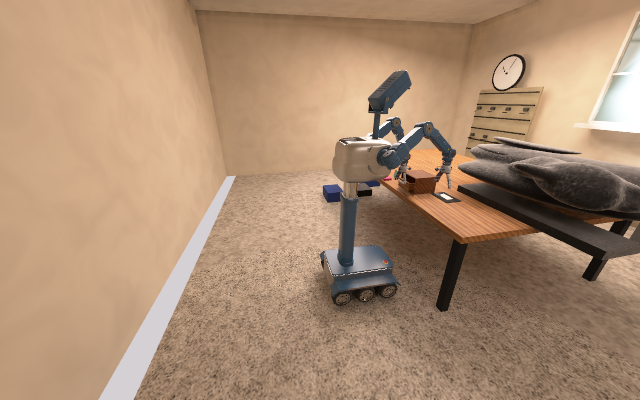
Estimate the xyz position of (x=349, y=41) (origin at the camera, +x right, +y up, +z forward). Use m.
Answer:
(0.592, 3.182, 4.509)

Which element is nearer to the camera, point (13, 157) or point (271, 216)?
point (13, 157)

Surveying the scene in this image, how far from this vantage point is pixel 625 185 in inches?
46.83

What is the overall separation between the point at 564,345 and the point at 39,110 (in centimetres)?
341.0

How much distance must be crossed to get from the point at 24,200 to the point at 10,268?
296 mm

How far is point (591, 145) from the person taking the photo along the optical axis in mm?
3234

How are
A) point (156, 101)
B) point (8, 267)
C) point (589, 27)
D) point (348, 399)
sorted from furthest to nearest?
1. point (589, 27)
2. point (156, 101)
3. point (348, 399)
4. point (8, 267)

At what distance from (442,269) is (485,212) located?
2.532ft

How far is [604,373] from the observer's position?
1376 mm

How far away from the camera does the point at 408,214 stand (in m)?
3.296

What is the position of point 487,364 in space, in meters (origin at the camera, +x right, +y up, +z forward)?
(1.068, -1.049, 1.432)

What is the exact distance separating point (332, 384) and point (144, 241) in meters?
1.780

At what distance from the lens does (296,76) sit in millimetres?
4570

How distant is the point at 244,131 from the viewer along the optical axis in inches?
188.46

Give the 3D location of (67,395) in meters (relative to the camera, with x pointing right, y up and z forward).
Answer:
(-1.259, -0.975, 1.120)

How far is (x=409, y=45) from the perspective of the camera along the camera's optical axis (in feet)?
15.605

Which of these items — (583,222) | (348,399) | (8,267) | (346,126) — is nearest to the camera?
(8,267)

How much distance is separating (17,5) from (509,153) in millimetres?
3227

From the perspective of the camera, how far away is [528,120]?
384.4 centimetres

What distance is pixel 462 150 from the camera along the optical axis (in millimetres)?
5471

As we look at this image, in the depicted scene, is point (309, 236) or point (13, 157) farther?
point (309, 236)

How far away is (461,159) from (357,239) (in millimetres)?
1978

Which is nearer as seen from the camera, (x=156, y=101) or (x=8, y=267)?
(x=8, y=267)
